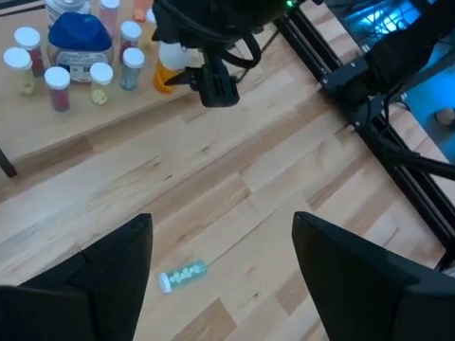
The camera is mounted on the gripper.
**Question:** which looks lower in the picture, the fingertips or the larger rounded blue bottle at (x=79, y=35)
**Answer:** the fingertips

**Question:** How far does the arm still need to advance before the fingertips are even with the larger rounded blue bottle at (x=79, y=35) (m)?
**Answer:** 0.279 metres

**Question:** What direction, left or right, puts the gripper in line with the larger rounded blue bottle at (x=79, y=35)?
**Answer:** left

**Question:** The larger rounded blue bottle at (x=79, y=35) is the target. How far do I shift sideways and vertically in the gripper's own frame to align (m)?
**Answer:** left 0.141 metres / up 0.084 metres

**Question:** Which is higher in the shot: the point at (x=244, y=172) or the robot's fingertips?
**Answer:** the point at (x=244, y=172)

